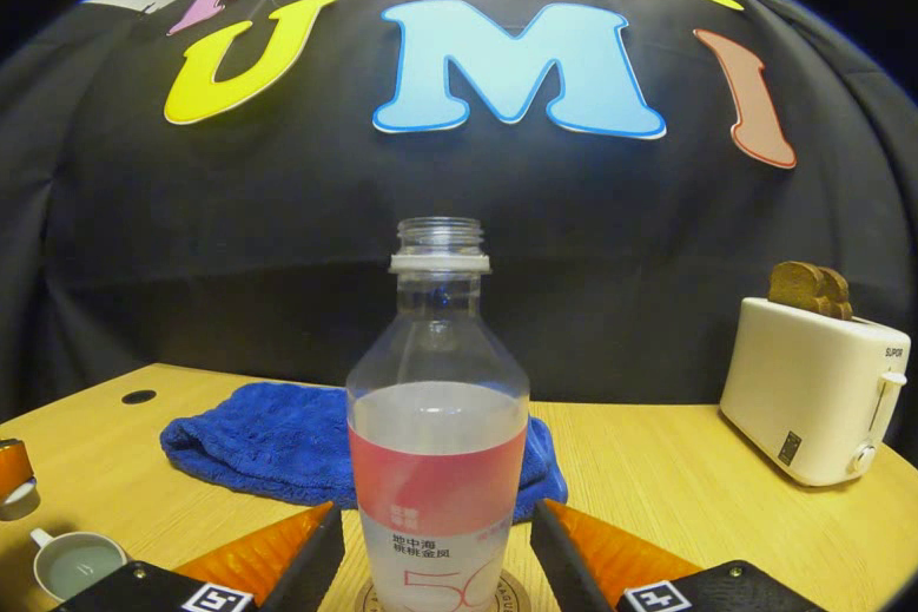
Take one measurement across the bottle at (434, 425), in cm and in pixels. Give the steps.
Real size ≈ 5.2 cm
Endpoints: (349, 425), (527, 425)
Size in pixels = 527 - 349 = 178 px
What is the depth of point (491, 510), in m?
0.11
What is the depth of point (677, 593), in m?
0.06
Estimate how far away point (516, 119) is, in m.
0.35
